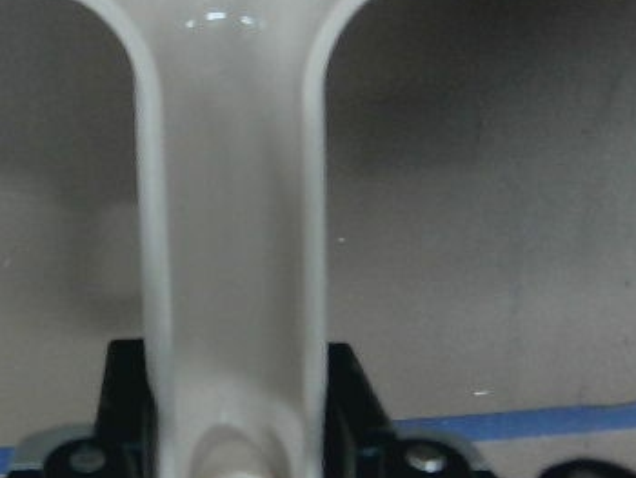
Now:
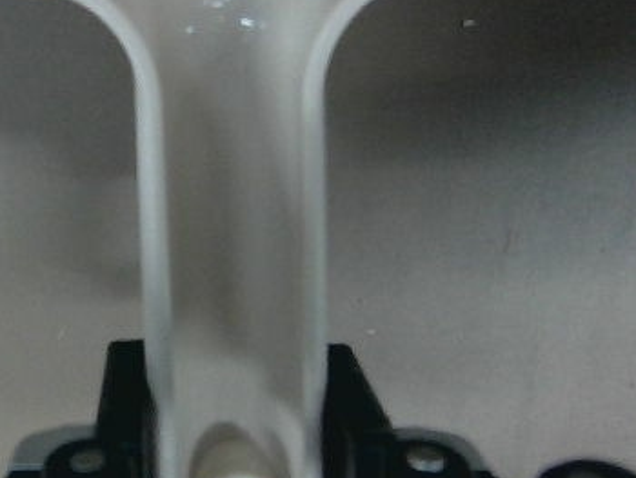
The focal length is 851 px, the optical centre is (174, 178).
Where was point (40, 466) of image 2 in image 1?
on the gripper
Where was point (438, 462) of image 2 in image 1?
on the gripper
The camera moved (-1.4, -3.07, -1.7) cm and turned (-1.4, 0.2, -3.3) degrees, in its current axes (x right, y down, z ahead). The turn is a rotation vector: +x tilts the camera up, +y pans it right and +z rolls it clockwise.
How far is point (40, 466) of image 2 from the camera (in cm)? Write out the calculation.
In image 1: it moves with the camera, so can't triangulate
Estimated depth ≈ 10.9 cm
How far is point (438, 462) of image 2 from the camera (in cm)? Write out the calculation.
In image 1: it moves with the camera, so can't triangulate
Estimated depth ≈ 10.8 cm
